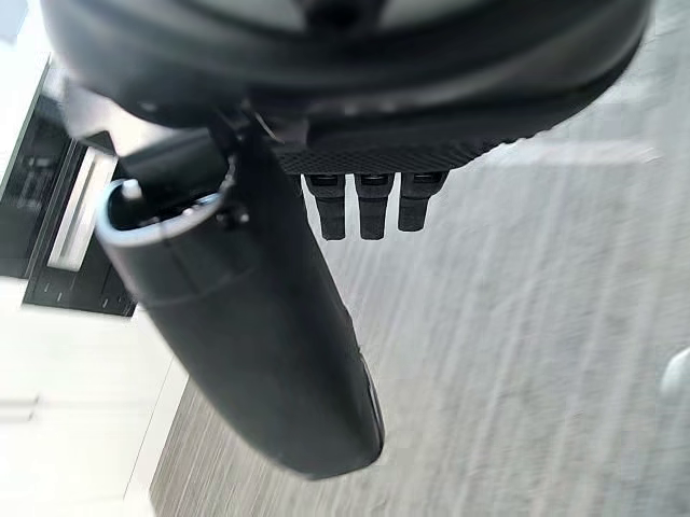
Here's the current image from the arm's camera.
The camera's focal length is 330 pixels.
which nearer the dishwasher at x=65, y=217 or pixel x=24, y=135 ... the dishwasher at x=65, y=217
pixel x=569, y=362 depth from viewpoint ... 0.550 m
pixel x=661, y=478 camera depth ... 0.437 m
